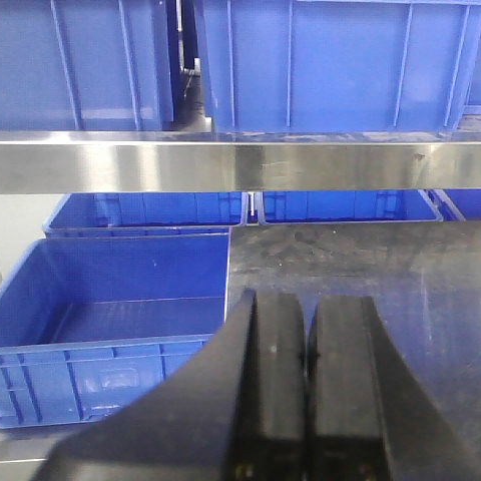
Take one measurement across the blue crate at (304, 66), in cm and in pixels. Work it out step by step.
Real size ≈ 31.4 cm
Edges: (208, 66), (473, 66)
Size in pixels = 473 - 208 = 265 px
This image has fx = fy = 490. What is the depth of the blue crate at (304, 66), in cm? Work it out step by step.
Depth = focal length * real size / size in pixels = 490 * 31.4 / 265 = 58.1 cm
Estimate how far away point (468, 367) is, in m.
0.399
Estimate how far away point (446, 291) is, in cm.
49.0
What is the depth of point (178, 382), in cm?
7.8
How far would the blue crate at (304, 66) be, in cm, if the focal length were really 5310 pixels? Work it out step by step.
Depth = focal length * real size / size in pixels = 5310 * 31.4 / 265 = 629.2 cm
